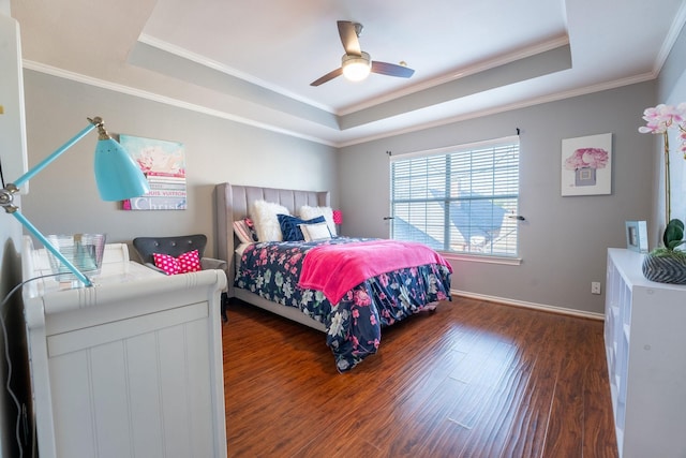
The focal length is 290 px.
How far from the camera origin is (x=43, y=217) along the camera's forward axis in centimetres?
239

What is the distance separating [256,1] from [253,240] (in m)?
2.33

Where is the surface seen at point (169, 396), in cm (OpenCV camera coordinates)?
(-52, 50, 87)

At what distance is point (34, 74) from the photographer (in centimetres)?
233

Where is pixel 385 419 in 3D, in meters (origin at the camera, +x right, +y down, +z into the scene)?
(0.22, 1.00, 1.52)

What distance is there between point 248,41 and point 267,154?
5.35 feet

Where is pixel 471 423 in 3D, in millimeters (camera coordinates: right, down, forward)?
(663, 1004, 1500)

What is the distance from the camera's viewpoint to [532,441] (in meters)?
1.38

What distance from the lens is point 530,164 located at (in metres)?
3.18

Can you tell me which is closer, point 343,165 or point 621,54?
point 621,54

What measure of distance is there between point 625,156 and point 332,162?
3.63 meters

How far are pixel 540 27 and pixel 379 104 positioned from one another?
1790mm

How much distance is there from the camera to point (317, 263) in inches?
93.2

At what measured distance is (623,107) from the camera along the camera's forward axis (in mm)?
2676

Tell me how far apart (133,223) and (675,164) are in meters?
4.30

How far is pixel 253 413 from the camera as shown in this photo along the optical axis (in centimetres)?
157

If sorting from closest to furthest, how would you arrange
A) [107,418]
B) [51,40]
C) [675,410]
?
1. [107,418]
2. [675,410]
3. [51,40]

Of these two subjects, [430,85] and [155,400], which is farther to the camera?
[430,85]

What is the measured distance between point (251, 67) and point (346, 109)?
4.96 ft

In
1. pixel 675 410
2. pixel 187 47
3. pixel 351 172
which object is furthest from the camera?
pixel 351 172

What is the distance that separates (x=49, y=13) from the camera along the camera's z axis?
175cm

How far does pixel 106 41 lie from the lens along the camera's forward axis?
2.05 meters

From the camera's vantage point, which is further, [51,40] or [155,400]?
[51,40]
